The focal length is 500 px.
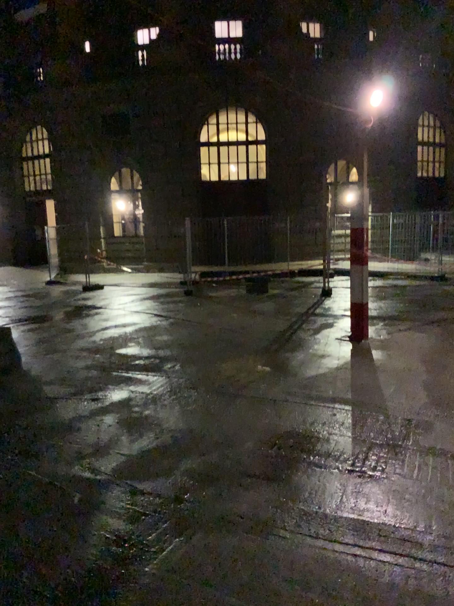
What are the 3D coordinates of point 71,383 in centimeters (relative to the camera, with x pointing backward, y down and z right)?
(-494, 85, -152)

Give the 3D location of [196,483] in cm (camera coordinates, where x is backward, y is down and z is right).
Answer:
(-296, 109, -17)

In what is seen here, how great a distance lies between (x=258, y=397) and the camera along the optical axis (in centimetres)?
447

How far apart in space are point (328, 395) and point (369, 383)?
0.54m

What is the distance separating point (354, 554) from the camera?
2270 millimetres

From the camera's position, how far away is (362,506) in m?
2.66

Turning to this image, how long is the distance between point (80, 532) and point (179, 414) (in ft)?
5.56

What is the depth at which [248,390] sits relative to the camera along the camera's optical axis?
466 centimetres

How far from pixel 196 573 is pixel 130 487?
2.83 feet

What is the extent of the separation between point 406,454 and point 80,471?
2.08 meters

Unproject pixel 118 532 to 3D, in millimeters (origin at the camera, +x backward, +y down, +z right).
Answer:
(-2453, 1148, -524)

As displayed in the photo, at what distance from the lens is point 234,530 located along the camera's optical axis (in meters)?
2.48

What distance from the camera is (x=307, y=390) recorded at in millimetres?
4613

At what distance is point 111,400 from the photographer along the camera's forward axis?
4.46 meters

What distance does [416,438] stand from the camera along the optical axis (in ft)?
11.6

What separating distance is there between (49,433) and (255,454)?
1.56 meters

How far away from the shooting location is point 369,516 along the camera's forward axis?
2566 millimetres
